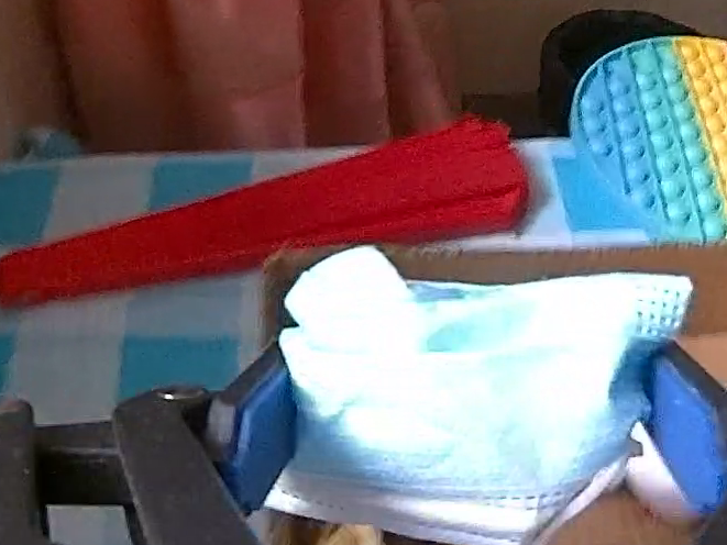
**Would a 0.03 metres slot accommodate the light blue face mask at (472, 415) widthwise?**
No.

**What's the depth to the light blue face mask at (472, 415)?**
0.124 metres.

